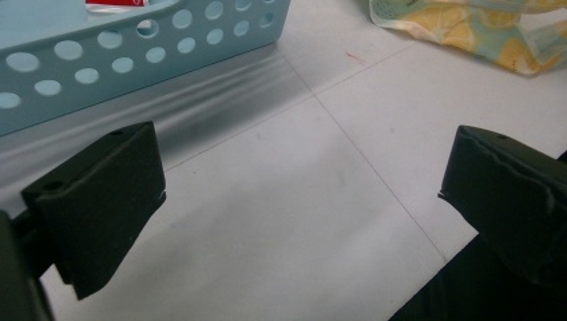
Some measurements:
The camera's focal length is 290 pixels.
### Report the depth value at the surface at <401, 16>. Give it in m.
0.204m.

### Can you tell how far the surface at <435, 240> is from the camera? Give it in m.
0.142m.

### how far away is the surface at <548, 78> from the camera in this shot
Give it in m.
0.206m.

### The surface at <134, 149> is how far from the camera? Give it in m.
0.073m.

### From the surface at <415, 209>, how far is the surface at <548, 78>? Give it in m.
0.160m.

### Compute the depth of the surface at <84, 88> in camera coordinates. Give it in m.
0.129m.

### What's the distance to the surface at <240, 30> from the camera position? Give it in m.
0.149m.

